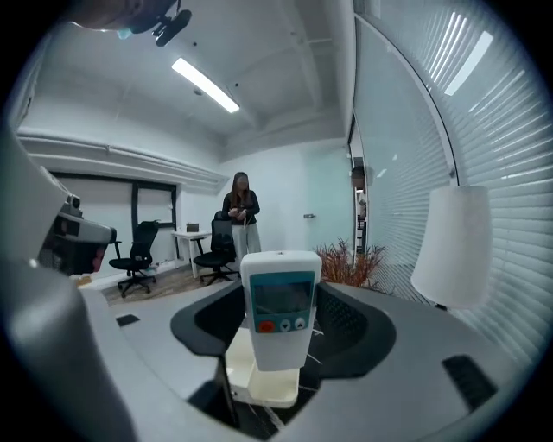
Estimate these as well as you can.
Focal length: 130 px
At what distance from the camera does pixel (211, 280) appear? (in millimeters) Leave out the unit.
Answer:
1724
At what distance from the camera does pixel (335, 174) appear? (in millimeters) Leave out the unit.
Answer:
2196
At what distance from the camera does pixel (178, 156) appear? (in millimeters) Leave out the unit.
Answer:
2239
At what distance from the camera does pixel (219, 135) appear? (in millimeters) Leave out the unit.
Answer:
3164
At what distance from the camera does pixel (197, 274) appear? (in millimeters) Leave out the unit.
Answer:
2114
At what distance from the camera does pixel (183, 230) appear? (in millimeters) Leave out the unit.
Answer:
2441
